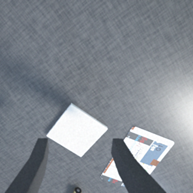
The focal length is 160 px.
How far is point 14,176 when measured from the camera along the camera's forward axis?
0.207m

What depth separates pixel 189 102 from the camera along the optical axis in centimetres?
18.8

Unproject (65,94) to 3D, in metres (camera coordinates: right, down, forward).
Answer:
(-0.034, -0.003, 0.171)

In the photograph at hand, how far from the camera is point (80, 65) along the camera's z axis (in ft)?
0.530

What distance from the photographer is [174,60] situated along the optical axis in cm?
17.0

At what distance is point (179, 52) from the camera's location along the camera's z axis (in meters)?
0.168

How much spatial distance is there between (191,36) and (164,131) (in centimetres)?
10.0

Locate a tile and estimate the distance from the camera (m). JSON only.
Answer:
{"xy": [77, 130], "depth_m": 0.184}

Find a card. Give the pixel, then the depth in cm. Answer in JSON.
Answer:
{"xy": [142, 150], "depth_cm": 20.6}

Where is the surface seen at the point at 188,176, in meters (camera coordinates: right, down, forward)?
(0.114, 0.100, 0.228)

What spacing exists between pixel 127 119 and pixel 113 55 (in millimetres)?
73

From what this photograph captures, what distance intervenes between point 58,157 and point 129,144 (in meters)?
0.089

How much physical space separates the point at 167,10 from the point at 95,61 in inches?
2.90

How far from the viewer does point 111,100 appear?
17.9cm

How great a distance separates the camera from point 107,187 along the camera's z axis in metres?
0.226

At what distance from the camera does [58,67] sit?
16.0 centimetres
